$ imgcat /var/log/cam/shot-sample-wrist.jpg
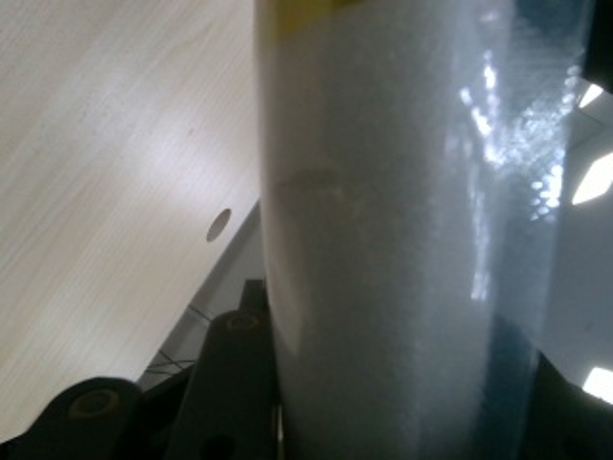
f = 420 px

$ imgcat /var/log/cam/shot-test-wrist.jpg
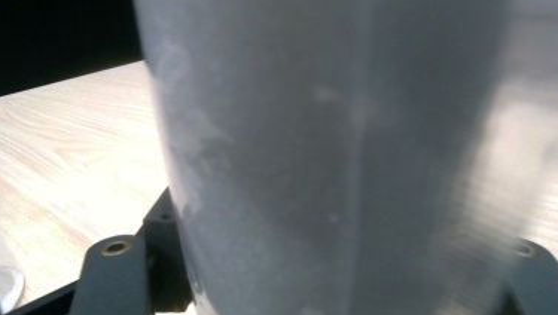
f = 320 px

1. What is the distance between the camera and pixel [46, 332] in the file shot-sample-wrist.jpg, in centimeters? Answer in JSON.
{"answer_cm": 32.5}
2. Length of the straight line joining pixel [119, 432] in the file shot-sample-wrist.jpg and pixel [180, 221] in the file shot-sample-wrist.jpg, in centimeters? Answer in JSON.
{"answer_cm": 39.0}
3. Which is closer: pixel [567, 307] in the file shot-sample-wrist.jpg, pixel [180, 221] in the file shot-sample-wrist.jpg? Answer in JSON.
{"answer": "pixel [180, 221] in the file shot-sample-wrist.jpg"}
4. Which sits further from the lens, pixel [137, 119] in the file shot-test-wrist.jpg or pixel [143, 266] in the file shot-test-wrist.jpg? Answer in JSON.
{"answer": "pixel [137, 119] in the file shot-test-wrist.jpg"}
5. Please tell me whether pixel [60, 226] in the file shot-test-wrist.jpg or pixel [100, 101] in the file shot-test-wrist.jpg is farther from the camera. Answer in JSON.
{"answer": "pixel [100, 101] in the file shot-test-wrist.jpg"}
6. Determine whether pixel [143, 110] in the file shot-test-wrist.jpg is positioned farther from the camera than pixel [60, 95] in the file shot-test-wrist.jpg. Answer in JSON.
{"answer": false}
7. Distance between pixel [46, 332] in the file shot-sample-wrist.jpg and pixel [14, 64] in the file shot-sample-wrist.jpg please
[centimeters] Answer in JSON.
{"answer_cm": 22.5}
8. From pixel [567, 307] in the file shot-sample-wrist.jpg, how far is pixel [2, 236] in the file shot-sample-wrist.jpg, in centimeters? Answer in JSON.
{"answer_cm": 312.3}
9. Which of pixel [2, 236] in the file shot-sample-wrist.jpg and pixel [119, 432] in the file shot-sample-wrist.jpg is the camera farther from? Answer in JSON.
{"answer": "pixel [2, 236] in the file shot-sample-wrist.jpg"}
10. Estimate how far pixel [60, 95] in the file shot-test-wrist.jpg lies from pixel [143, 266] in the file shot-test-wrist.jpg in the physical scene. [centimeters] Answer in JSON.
{"answer_cm": 52.4}
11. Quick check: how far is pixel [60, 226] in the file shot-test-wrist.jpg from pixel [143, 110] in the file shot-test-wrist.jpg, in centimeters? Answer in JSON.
{"answer_cm": 21.5}
